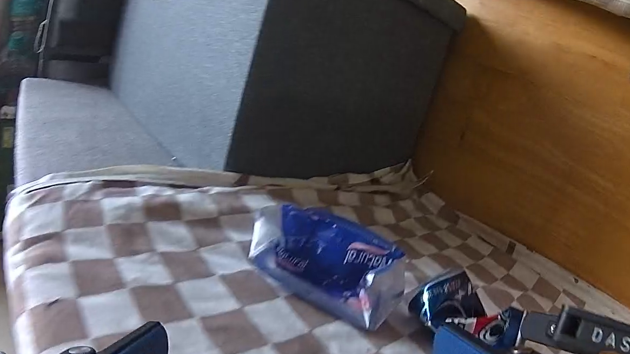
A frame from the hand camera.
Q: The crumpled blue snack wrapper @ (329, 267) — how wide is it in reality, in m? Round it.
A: ~0.08 m
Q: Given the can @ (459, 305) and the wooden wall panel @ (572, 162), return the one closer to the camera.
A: The can
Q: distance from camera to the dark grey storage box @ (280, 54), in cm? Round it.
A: ~42 cm
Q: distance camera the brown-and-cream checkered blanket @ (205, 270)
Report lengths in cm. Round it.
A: ~32 cm
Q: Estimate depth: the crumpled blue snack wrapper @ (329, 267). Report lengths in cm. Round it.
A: ~34 cm
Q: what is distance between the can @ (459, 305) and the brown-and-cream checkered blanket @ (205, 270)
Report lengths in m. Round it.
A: ~0.21 m
